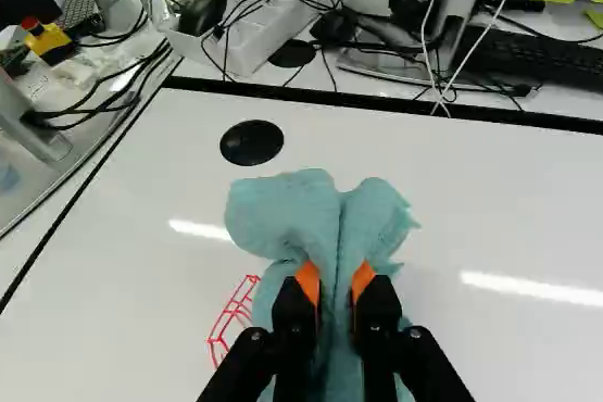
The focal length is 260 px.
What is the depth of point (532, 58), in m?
0.408
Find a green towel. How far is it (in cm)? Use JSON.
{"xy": [284, 215], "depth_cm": 16.0}
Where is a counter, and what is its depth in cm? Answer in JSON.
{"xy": [543, 389], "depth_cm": 21.8}
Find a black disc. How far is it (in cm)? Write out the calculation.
Pixel: (251, 143)
Endpoints: (220, 142), (283, 142)
Size in the image = 283 - 220 = 63 px
True size ≈ 8.5 cm
Distance from the camera = focal length * true size / size in the image = 260 * 8.5 / 63 = 35.1 cm
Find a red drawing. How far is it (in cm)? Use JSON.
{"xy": [226, 324], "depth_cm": 24.0}
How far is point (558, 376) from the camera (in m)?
0.224
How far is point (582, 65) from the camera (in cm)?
40.5
